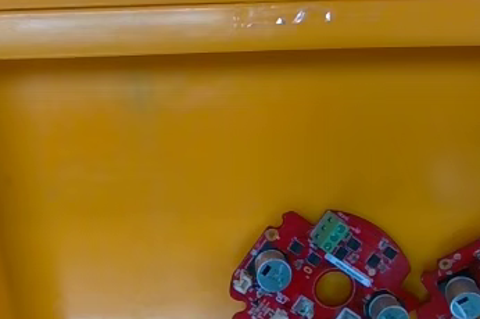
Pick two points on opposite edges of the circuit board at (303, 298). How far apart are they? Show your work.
Actual size ~ 8.5 cm
Edges: (242, 300), (408, 295)
Size in pixels = sqrt((408 - 242)**2 + (300 - 295)**2) = 166 px
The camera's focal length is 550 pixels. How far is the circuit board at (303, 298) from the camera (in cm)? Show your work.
Depth = focal length * actual size / size in pixels = 550 * 8.5 / 166 = 28.2 cm
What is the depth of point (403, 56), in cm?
24.1
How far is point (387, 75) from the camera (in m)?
0.244
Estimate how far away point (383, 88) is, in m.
0.245
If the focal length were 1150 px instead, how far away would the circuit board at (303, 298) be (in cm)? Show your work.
Depth = focal length * actual size / size in pixels = 1150 * 8.5 / 166 = 58.9 cm
